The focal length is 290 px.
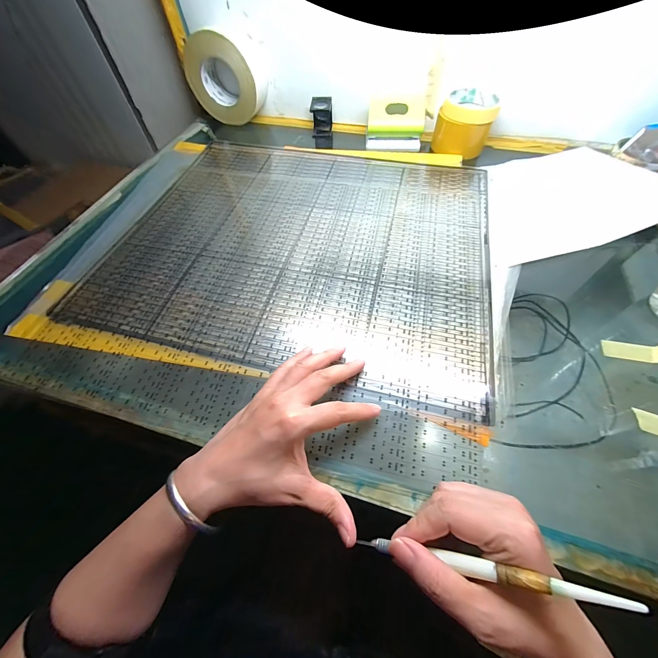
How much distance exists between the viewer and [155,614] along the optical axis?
0.710ft

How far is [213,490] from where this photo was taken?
0.683 ft

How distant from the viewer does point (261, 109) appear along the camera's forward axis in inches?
24.10

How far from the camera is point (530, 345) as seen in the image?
49.1 cm

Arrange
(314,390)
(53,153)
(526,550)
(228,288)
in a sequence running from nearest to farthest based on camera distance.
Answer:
(526,550) < (314,390) < (228,288) < (53,153)

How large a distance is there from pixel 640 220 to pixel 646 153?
0.172m

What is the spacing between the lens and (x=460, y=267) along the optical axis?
1.192 feet

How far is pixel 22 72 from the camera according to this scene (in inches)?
32.72

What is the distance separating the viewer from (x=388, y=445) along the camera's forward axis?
252mm

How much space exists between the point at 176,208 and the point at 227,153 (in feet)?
0.572

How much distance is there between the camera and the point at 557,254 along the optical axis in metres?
0.374

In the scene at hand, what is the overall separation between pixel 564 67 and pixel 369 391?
645 mm

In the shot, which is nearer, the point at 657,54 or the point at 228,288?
the point at 228,288

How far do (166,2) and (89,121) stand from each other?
0.680m

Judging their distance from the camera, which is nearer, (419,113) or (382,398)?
(382,398)

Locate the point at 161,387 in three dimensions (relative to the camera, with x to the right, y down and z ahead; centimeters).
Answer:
(-17.1, 6.0, 29.2)

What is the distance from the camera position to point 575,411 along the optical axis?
1.417 feet

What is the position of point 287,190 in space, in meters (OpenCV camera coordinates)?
(-0.068, -0.229, 0.472)

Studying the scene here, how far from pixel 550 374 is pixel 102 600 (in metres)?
0.597

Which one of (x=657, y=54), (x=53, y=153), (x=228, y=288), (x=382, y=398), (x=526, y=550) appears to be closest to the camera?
(x=526, y=550)

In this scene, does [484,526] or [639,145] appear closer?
[484,526]

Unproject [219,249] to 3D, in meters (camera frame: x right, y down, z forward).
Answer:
(-0.151, -0.110, 0.396)

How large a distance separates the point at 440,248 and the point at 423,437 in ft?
0.818
